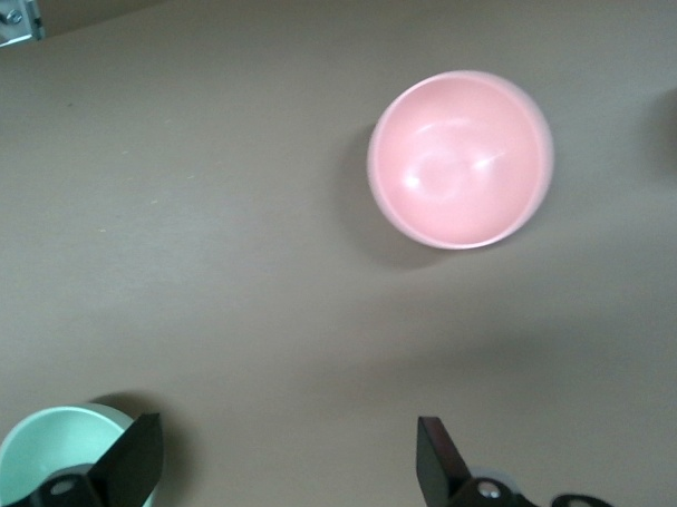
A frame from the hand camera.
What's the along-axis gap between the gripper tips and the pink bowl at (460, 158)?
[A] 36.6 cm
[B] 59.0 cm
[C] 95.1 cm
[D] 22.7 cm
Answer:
D
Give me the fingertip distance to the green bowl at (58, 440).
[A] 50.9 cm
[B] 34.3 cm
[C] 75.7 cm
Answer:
B
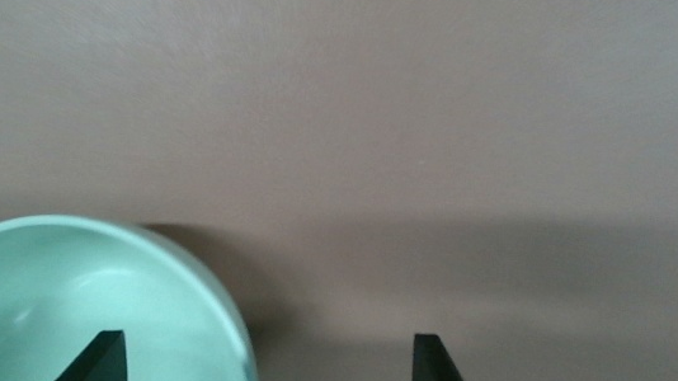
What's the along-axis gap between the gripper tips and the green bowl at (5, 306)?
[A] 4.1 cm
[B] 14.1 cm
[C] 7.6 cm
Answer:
A
